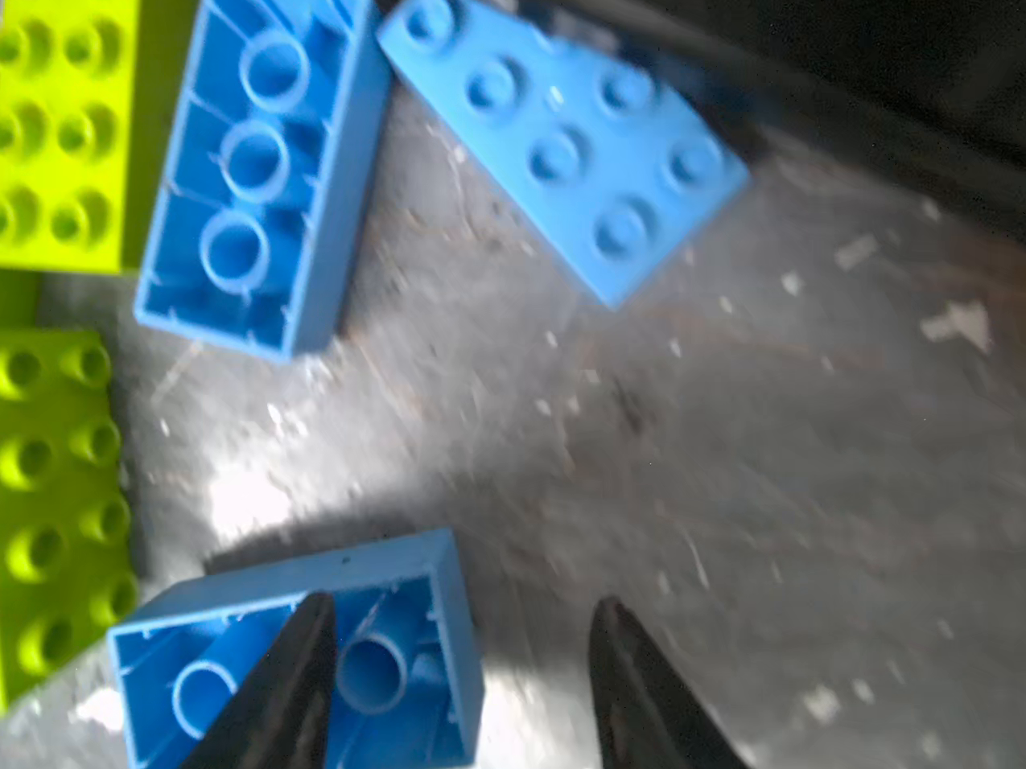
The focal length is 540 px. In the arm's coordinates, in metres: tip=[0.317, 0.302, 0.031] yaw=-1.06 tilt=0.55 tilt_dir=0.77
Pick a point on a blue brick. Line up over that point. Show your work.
Blue brick: at (282, 104)
Spot straight below the gripper: (460, 614)
Gap right in the picture: about -0.032 m
Gap up in the picture: about 0.087 m
Picture right, in the arm's axes = (cos(yaw), sin(yaw)) = (cos(-1.06), sin(-1.06)) = (0.489, -0.872)
Picture up, in the arm's axes = (-sin(yaw), cos(yaw)) = (0.872, 0.489)
Move = gap right * picture right + gap up * picture up = -0.032 * (0.489, -0.872) + 0.087 * (0.872, 0.489) = (0.060, 0.070) m
Target = tip + move = (0.317, 0.302) + (0.060, 0.070) = (0.377, 0.372) m
Length of the move = sqrt(0.060^2 + 0.070^2) = 0.092 m
Lined up before the move (within 0.02 m)? 0.092 >= 0.02, so no
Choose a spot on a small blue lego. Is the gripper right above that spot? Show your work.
Small blue lego: at (587, 138)
Spot straight below the gripper: (460, 614)
Gap right in the picture: about 0.023 m
Gap up in the picture: about 0.079 m
Picture right, in the arm's axes = (cos(yaw), sin(yaw)) = (cos(-1.06), sin(-1.06)) = (0.489, -0.872)
Picture up, in the arm's axes = (-sin(yaw), cos(yaw)) = (0.872, 0.489)
Move = gap right * picture right + gap up * picture up = 0.023 * (0.489, -0.872) + 0.079 * (0.872, 0.489) = (0.080, 0.019) m
Target = tip + move = (0.317, 0.302) + (0.080, 0.019) = (0.397, 0.321) m
Length of the move = sqrt(0.080^2 + 0.019^2) = 0.082 m
Lined up (within 0.02 m)? 0.082 >= 0.02, so no
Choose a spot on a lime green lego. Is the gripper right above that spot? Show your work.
Lime green lego: at (88, 51)
Spot straight below the gripper: (460, 614)
Gap right in the picture: about -0.074 m
Gap up in the picture: about 0.100 m
Picture right, in the arm's axes = (cos(yaw), sin(yaw)) = (cos(-1.06), sin(-1.06)) = (0.489, -0.872)
Picture up, in the arm's axes = (-sin(yaw), cos(yaw)) = (0.872, 0.489)
Move = gap right * picture right + gap up * picture up = -0.074 * (0.489, -0.872) + 0.100 * (0.872, 0.489) = (0.051, 0.113) m
Target = tip + move = (0.317, 0.302) + (0.051, 0.113) = (0.368, 0.415) m
Length of the move = sqrt(0.051^2 + 0.113^2) = 0.124 m
Lined up (within 0.02 m)? 0.124 >= 0.02, so no
